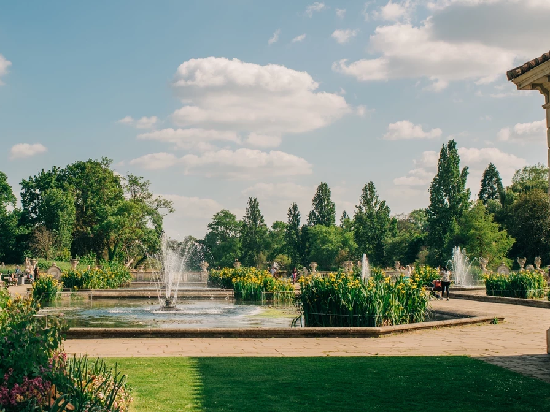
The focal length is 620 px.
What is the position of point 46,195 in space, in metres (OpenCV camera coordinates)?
(-23.97, -1.13, 62.92)

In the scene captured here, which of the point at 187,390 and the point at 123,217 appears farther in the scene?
the point at 123,217

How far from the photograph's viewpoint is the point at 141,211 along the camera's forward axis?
2280 inches

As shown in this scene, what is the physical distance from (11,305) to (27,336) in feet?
5.96

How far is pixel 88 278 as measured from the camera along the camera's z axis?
98.6ft

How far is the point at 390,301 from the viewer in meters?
14.3

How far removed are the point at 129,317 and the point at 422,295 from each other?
8333 millimetres

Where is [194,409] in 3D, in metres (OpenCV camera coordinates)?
(-0.86, 2.19, 6.56)

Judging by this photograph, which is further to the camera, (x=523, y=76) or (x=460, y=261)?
(x=460, y=261)

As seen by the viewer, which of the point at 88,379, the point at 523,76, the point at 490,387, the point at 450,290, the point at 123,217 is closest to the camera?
the point at 88,379

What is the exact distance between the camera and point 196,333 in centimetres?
1251

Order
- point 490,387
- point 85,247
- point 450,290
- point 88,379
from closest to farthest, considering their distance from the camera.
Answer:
1. point 88,379
2. point 490,387
3. point 450,290
4. point 85,247

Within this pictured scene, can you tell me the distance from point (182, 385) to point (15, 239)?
222ft

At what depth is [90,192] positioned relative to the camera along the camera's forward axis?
6393 centimetres

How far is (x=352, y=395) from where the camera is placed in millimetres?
7437

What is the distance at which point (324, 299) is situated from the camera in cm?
1467

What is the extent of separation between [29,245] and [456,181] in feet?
150

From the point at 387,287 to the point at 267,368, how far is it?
20.5ft

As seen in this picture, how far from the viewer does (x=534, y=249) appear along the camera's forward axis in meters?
62.4

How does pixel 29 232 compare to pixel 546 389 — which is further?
pixel 29 232

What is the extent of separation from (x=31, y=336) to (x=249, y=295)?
20.2 m

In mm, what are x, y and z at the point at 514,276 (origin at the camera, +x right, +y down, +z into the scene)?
(9815, 2898, 26551)

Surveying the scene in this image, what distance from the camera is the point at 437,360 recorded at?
10.0 meters
